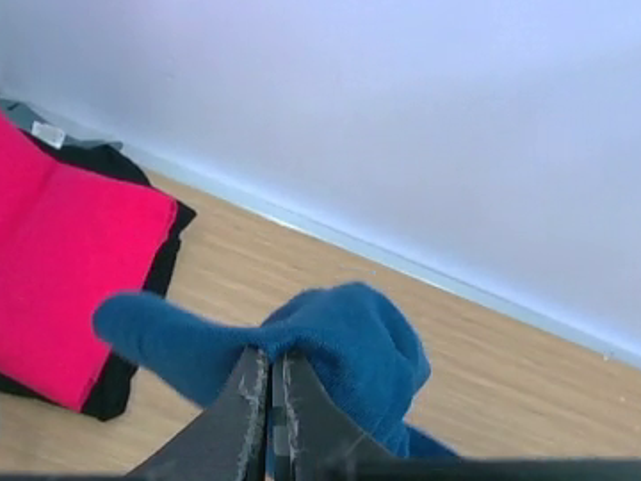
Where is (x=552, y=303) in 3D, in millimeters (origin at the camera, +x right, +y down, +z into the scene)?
(295, 81, 899)

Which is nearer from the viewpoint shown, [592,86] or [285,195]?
[592,86]

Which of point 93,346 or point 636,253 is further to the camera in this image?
point 636,253

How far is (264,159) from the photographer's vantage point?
2.660ft

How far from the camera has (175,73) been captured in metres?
0.74

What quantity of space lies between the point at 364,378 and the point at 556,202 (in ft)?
2.20

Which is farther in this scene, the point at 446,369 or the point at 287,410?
the point at 446,369

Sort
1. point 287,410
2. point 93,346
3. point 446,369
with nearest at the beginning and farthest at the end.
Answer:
point 287,410
point 93,346
point 446,369

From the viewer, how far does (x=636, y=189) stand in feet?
2.44

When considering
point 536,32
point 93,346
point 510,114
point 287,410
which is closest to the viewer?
point 287,410

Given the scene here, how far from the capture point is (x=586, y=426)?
0.82 m

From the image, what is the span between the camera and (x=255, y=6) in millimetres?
670

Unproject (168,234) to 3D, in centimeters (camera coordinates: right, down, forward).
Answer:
(-15.6, -0.6, 71.0)

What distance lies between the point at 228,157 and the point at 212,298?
0.18 meters

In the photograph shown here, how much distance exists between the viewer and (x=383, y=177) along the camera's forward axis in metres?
0.80

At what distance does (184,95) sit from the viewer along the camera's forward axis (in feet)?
2.51

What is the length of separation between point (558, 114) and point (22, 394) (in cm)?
56.5

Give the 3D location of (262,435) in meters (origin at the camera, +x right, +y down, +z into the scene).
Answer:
(-0.008, 0.028, 0.098)

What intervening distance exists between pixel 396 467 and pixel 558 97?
2.294ft

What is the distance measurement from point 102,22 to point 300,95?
0.705 ft

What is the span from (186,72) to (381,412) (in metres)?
0.64

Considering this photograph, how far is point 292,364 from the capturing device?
129 mm

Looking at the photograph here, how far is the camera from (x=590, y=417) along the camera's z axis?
830 millimetres
